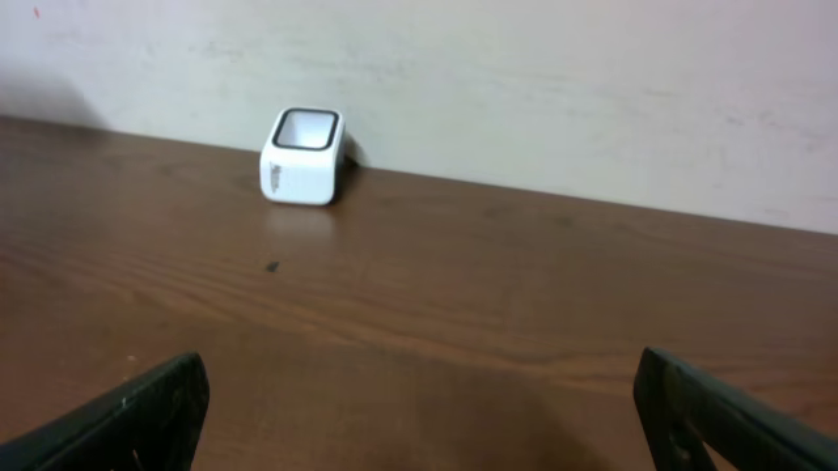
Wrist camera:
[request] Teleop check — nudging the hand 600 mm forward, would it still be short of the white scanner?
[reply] No
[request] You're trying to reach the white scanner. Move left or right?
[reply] left
